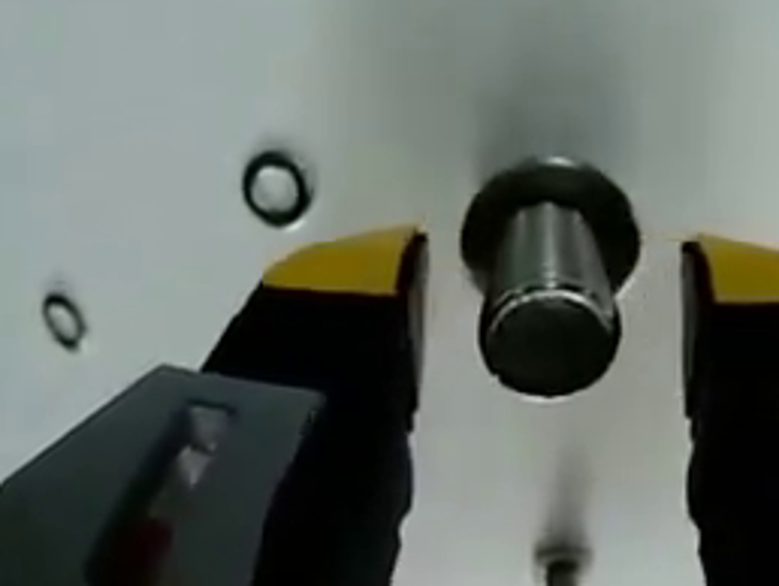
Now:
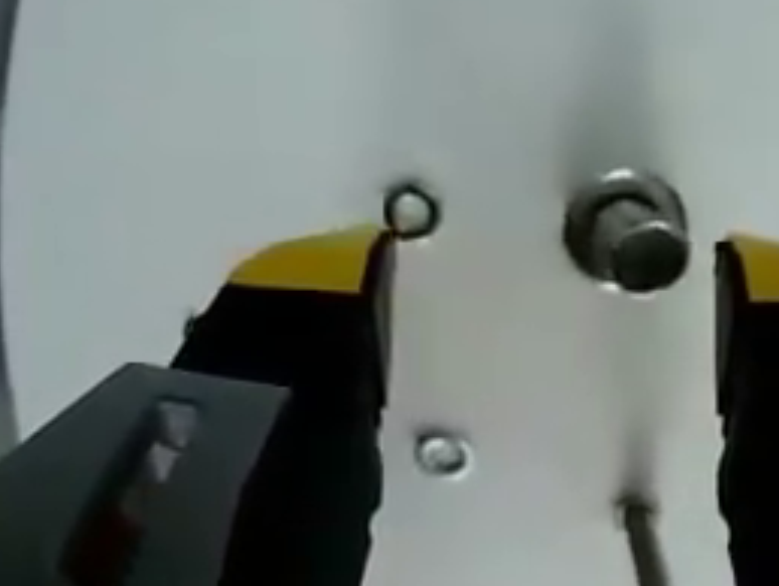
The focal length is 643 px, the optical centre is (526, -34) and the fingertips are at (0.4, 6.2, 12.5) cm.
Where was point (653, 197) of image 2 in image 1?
[591, 194]
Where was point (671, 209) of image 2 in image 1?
[614, 208]
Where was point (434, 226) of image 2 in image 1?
[306, 204]
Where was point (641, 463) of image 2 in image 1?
[572, 502]
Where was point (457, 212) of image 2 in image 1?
[341, 193]
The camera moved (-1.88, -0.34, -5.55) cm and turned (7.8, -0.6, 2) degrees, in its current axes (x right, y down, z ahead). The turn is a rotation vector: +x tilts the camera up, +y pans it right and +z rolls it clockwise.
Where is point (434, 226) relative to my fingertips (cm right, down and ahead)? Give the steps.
In image 1: (306, 204)
Lens distortion: large, but it mostly cancels out here
Without the rotation = (306, 204) rotated by (-7.8, 0.6, -2) degrees = (310, 317)
Parallax in x = 310 − 434 = -124 px
Pixels from centre = 310 − 526 = -216 px
Depth = (focal length × move right − pixels from centre × move ahead) ÷ parallax = (643 × (-1.88) − (-216) × (-5.55)) ÷ (-124) = (-1208.84 − 1198.8) ÷ (-124) = -2407.64 ÷ (-124) = 19.4 cm
Right of the camera ≈ -3.0 cm
Down from the camera ≈ 8.4 cm
From the fingertips = (right, down, depth) − fingertips = (-3.0, 8.4, 19.4) − (0.4, 6.2, 12.5) = (-3.4, 2.2, 6.9) cm
Between the fingers? no
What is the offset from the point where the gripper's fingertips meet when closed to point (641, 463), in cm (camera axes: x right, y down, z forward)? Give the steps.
In image 1: (572, 502)
Lens distortion: too large to triangulate
Depth ≈ 16.2 cm
Right of the camera ≈ 3.8 cm
Down from the camera ≈ 16.3 cm
From the fingertips = (right, down, depth) − fingertips = (3.8, 16.3, 16.2) − (0.4, 6.2, 12.5) = (3.4, 10.1, 3.7) cm
Between the fingers? no
